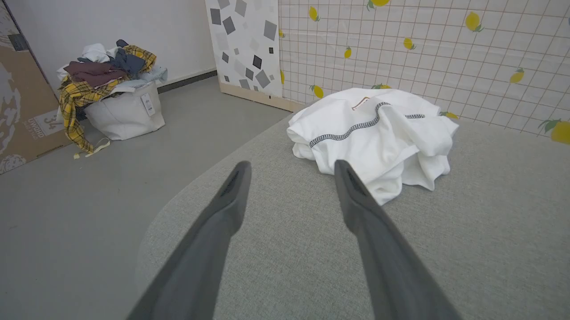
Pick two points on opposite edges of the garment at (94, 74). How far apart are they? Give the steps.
Actual size ≈ 11.1 cm
Endpoints: (93, 87), (96, 63)
Apparent size = √((96 - 93)² + (87 - 63)²) = 24 px
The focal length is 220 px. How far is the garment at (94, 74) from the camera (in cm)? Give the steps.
Distance = focal length × actual size / apparent size = 220 × 11.1 / 24 = 101.8 cm
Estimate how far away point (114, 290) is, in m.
0.578
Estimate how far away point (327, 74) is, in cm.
107.0
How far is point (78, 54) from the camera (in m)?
1.216
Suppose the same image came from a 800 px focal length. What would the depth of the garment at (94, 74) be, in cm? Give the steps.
Distance = focal length × actual size / apparent size = 800 × 11.1 / 24 = 370.0 cm
